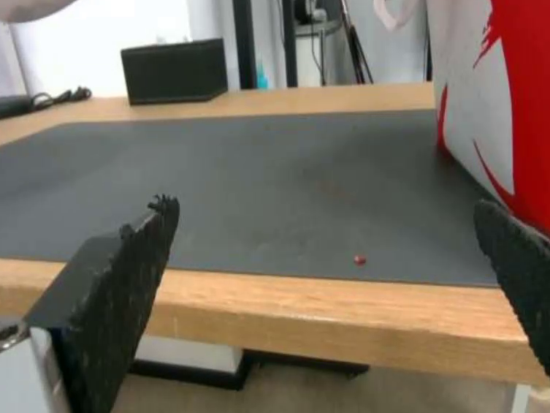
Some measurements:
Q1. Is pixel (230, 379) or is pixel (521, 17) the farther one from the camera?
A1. pixel (230, 379)

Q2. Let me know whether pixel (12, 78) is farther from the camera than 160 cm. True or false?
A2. False.

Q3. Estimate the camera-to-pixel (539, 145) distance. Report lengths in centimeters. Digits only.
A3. 19.2

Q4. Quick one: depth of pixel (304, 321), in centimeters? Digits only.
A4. 23.0

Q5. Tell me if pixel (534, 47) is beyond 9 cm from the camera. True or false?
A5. True.

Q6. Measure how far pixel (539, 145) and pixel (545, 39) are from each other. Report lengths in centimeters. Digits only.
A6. 4.4

